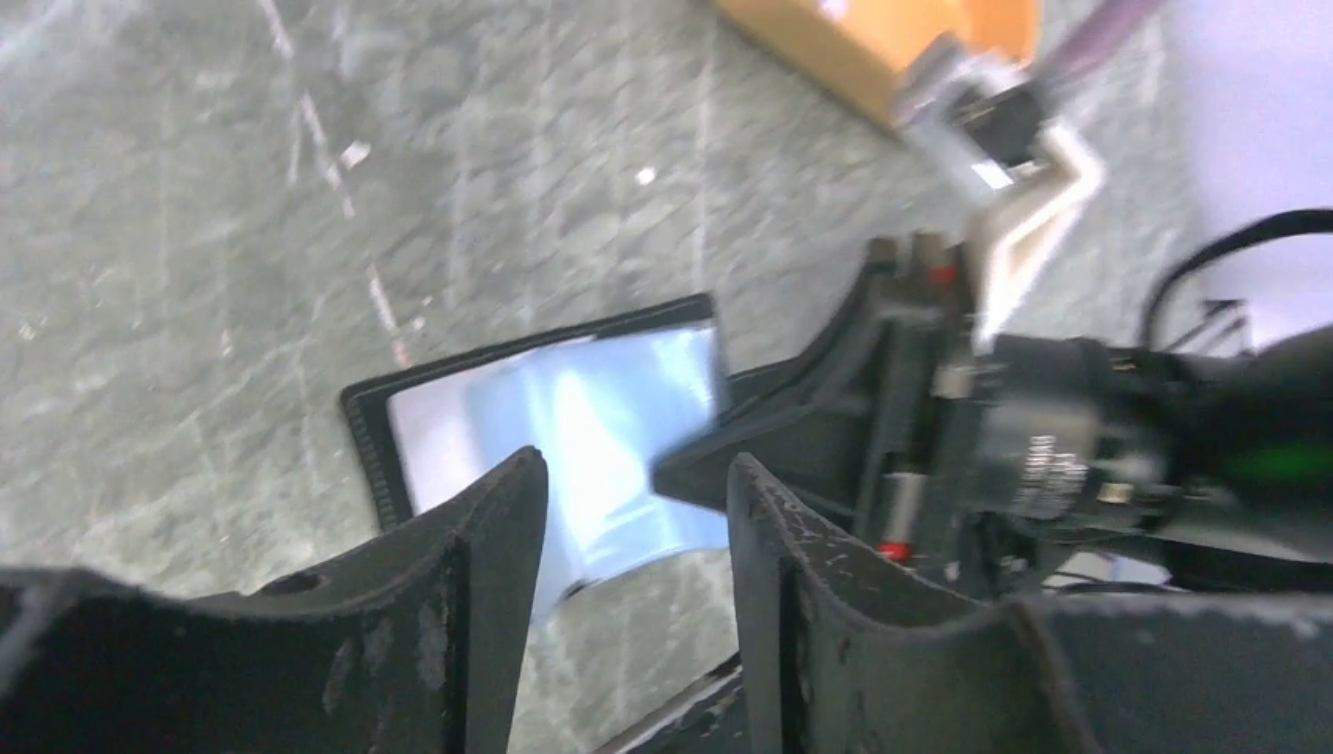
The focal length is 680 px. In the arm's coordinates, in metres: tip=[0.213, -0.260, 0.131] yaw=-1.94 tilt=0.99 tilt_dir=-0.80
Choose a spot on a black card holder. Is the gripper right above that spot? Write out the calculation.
Black card holder: at (363, 399)
Spot straight below the gripper: (478, 421)
Gap right in the image ≈ -0.038 m
Gap up in the image ≈ 0.008 m
Image right, in the arm's axes = (cos(yaw), sin(yaw)) = (cos(-1.94), sin(-1.94)) = (-0.361, -0.933)
Image up, in the arm's axes = (-sin(yaw), cos(yaw)) = (0.933, -0.361)
Move = gap right · image right + gap up · image up = -0.038 · (-0.361, -0.933) + 0.008 · (0.933, -0.361) = (0.021, 0.033) m
New position = tip + move = (0.213, -0.260) + (0.021, 0.033) = (0.234, -0.227) m
Length of the move = √(0.021² + 0.033²) = 0.039 m
Lined up (within 0.02 m)? 0.039 ≥ 0.02, so no
